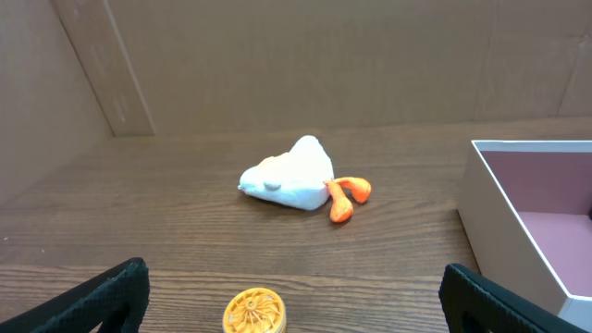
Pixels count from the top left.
Would you need to slide right to line up with the yellow disc? Answer: no
In image space from the wrist cam, does the gripper go up or down toward the yellow disc? Answer: Camera frame says down.
What's the forward offset of the yellow disc from the fingertips along the tool axis? Answer: About 9.9 cm, forward only.
